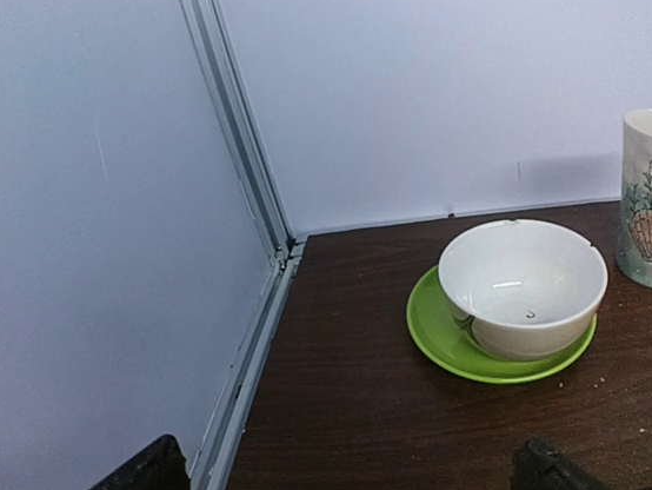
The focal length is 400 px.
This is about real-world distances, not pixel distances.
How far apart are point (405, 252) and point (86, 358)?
31.4cm

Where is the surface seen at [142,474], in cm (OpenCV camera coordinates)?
(-4.2, 5.1, 7.2)

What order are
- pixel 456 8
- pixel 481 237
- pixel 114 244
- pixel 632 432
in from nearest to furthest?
pixel 632 432
pixel 114 244
pixel 481 237
pixel 456 8

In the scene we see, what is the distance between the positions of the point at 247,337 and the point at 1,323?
0.25 m

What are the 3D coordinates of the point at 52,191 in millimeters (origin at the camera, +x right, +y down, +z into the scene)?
(-169, -34, 204)

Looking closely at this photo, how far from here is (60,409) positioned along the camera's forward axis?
0.18m

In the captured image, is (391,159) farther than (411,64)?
Yes

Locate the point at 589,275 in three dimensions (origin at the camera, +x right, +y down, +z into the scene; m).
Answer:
(0.179, 0.019, 0.229)

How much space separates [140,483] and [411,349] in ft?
0.83

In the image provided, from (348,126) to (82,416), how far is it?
1.274 ft

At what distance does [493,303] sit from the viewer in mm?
282

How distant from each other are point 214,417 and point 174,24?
0.38m

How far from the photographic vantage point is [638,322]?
0.799 ft

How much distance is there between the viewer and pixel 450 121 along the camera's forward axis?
42.1 centimetres

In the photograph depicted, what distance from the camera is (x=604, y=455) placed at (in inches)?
6.83

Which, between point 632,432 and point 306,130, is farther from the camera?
point 306,130

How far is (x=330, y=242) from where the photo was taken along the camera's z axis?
467 mm

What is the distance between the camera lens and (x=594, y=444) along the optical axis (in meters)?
0.18

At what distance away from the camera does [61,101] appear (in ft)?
0.70

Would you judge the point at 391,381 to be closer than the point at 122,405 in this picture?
No

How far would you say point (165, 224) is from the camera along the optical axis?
316 mm

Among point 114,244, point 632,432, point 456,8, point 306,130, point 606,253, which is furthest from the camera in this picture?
point 306,130

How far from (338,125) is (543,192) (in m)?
0.27
